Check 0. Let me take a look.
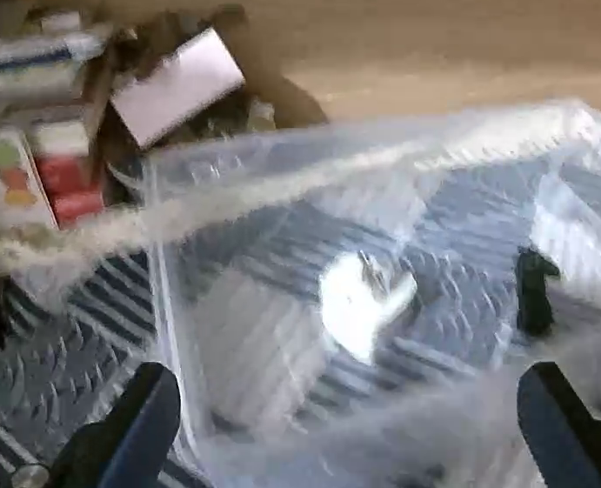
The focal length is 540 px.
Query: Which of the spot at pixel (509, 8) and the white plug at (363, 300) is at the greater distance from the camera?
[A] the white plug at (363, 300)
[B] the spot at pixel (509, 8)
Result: [B] the spot at pixel (509, 8)
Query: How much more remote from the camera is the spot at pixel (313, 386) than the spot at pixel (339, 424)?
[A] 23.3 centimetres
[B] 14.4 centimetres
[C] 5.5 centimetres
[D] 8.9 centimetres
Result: [D] 8.9 centimetres
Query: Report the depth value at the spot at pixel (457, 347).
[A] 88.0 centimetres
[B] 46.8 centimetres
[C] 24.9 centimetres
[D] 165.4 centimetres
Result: [C] 24.9 centimetres
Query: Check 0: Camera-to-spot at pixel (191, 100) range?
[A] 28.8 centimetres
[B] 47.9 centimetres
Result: [A] 28.8 centimetres
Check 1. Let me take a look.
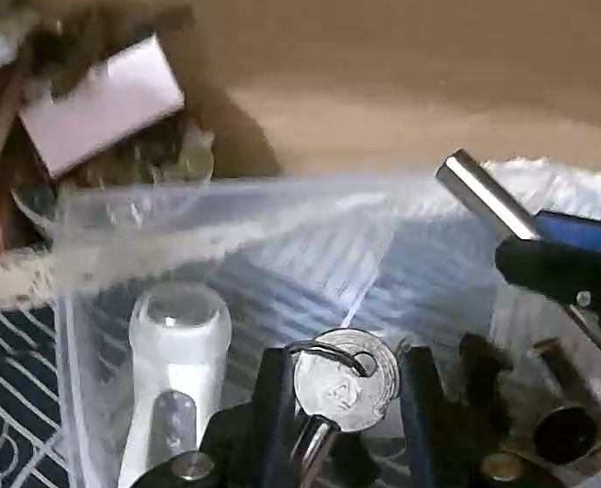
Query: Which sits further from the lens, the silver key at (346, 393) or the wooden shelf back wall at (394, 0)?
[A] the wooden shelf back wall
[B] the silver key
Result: [A] the wooden shelf back wall
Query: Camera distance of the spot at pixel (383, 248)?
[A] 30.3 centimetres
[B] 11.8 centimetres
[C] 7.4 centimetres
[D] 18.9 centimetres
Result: [A] 30.3 centimetres
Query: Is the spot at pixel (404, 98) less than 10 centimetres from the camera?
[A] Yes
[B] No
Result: [B] No
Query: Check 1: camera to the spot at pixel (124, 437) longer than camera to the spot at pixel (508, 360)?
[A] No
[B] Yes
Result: [A] No
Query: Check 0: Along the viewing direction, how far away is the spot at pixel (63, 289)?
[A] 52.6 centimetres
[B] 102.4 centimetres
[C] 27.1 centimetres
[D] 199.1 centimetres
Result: [C] 27.1 centimetres
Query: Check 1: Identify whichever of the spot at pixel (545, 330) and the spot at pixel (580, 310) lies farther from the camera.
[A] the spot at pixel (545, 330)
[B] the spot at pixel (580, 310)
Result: [A] the spot at pixel (545, 330)
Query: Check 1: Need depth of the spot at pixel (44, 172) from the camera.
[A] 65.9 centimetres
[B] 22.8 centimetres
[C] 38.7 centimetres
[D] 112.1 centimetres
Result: [B] 22.8 centimetres
